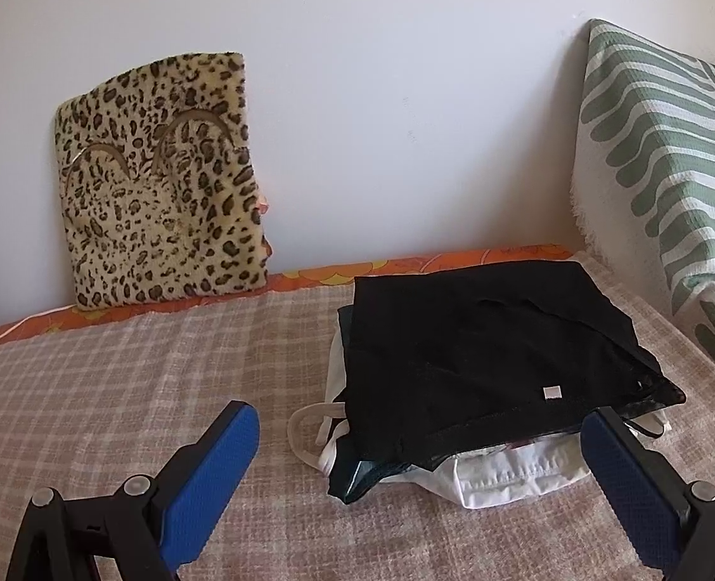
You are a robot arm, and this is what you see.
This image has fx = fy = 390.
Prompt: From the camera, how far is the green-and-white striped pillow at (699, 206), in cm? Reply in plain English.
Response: 37.4cm or so.

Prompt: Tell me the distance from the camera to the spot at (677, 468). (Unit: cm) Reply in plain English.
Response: The depth is 21.6cm.

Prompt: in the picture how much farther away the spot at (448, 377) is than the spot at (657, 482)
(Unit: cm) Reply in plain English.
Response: About 19.3cm further away.

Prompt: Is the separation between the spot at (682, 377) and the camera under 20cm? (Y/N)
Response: N

